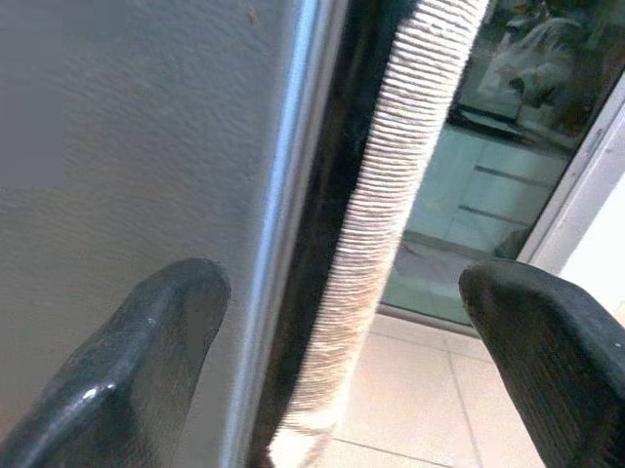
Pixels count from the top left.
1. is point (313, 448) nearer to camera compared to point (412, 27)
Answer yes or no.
No
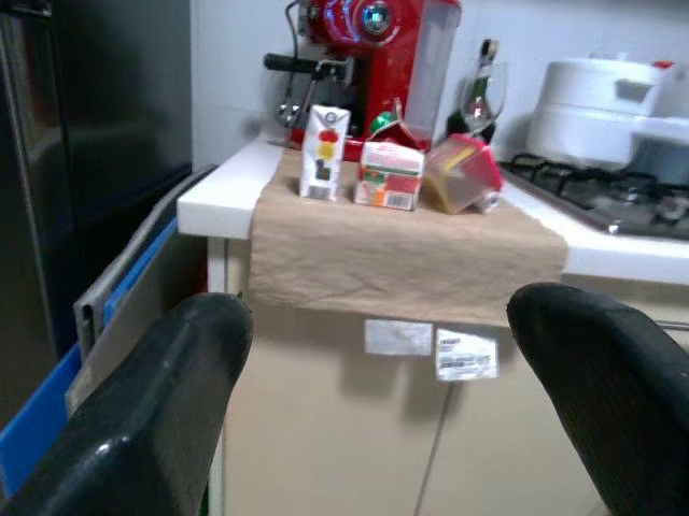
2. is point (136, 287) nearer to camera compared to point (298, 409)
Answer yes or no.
Yes
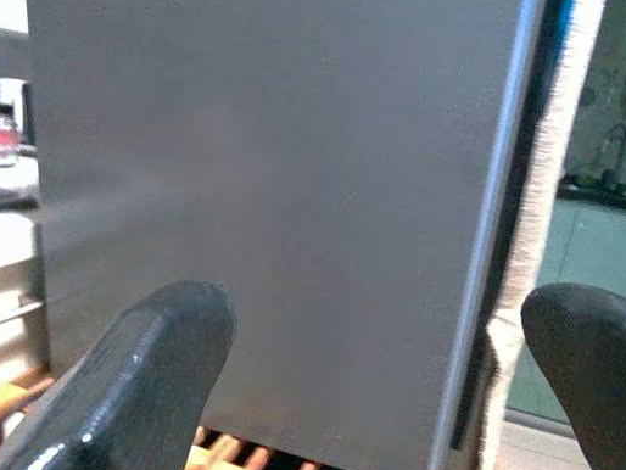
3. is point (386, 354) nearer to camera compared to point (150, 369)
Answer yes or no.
No
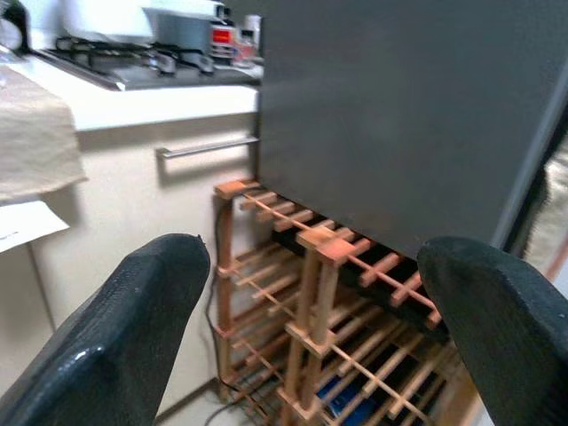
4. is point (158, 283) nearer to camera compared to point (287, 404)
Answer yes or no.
Yes
